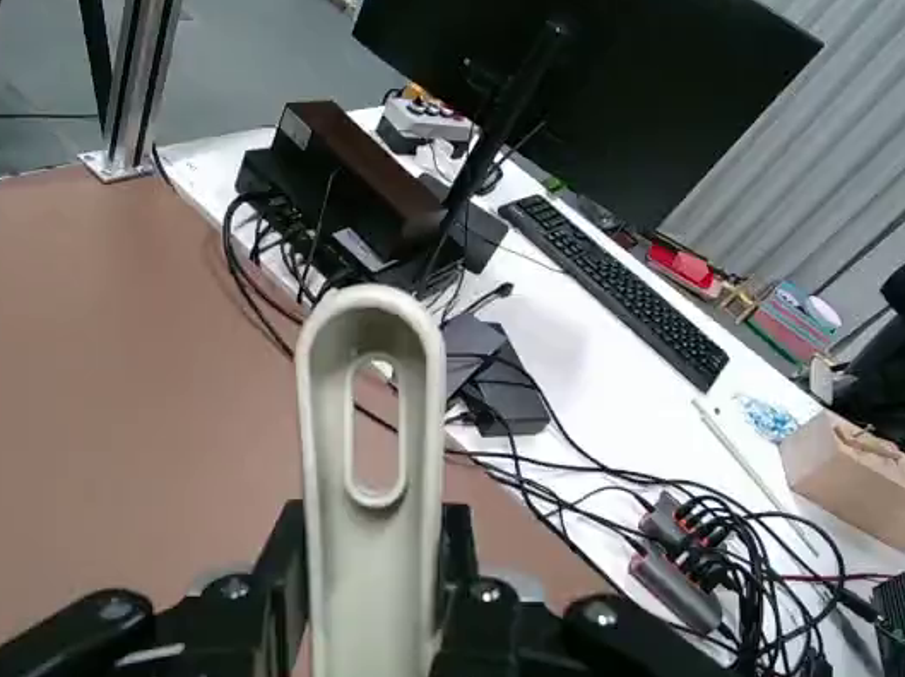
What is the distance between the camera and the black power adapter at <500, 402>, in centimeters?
approx. 74.2 centimeters

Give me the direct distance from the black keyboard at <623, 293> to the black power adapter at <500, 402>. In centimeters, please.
approx. 43.5 centimeters

